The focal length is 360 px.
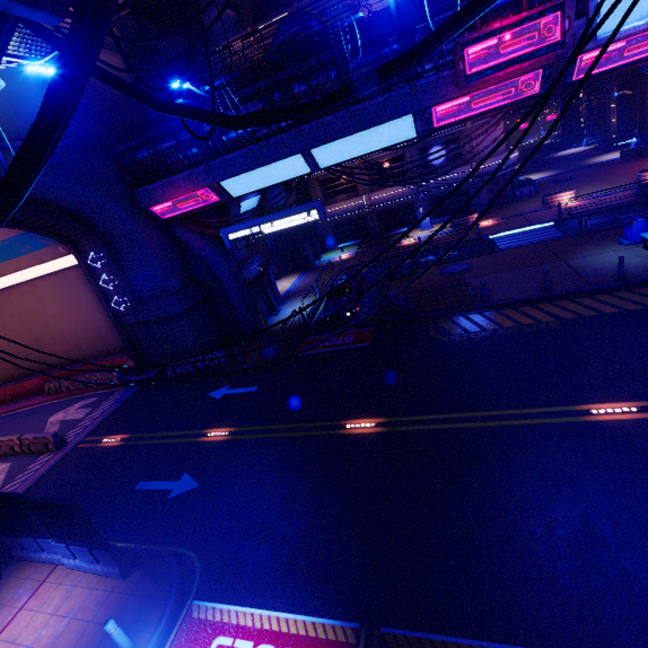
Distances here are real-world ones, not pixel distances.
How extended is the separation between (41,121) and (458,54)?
557 inches

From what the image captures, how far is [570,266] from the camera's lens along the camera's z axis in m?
19.0

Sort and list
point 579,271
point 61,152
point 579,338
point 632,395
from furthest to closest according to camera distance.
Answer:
point 579,271
point 61,152
point 579,338
point 632,395

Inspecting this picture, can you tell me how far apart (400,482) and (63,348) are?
25326 millimetres

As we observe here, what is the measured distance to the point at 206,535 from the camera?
10.9 meters

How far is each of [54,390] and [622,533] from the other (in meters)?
30.1

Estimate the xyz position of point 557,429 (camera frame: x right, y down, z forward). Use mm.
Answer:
(6668, 3000, 10689)

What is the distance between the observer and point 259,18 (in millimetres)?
33444

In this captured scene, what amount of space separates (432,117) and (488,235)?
1530 cm

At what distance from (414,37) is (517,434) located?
14.5 meters

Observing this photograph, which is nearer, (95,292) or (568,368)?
(568,368)

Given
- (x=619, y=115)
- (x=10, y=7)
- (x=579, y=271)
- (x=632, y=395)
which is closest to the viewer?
(x=10, y=7)

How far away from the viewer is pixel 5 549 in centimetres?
1192

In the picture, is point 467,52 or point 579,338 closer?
point 467,52

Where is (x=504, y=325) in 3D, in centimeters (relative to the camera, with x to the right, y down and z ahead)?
(797, 3, 1630)

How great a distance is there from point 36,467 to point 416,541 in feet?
59.0

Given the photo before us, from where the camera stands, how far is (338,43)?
44.4 ft

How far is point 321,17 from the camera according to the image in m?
21.2

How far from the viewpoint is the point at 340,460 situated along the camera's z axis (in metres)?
12.0

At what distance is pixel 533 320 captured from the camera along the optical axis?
16031 mm

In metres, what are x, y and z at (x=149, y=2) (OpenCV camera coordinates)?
(-12.89, -23.70, 25.34)

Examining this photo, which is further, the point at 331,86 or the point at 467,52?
the point at 331,86

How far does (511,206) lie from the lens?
33353 mm
